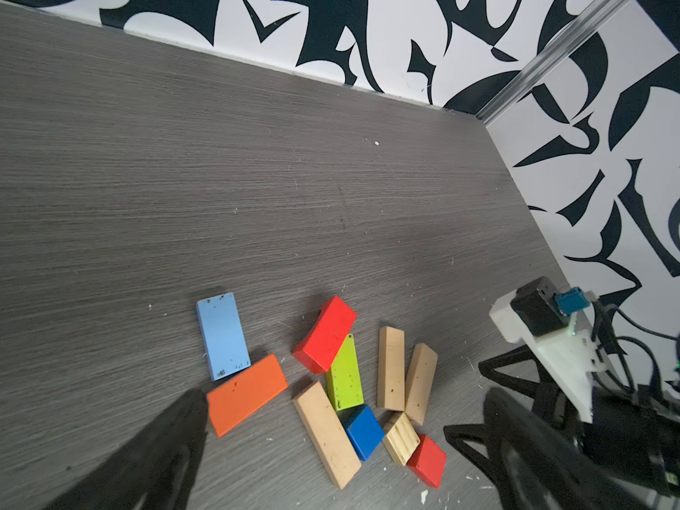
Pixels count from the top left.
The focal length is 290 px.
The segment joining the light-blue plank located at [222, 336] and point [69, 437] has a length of 101 mm.
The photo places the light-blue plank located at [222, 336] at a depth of 236 mm.
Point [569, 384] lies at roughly 204 mm from the camera.
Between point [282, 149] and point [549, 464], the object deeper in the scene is point [282, 149].
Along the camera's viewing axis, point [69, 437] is 187 mm out.
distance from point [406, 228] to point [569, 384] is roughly 254 mm
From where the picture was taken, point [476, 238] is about 493 mm away.
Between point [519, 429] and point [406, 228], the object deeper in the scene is point [406, 228].
